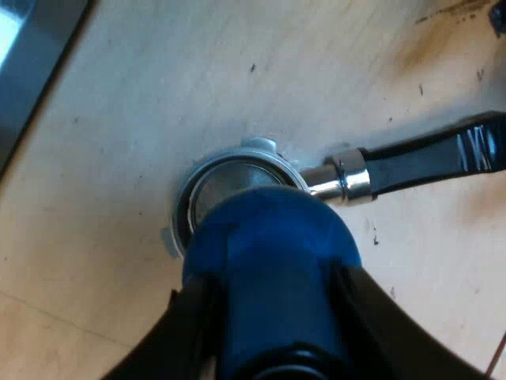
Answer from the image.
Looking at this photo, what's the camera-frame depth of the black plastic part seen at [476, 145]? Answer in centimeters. 22.2
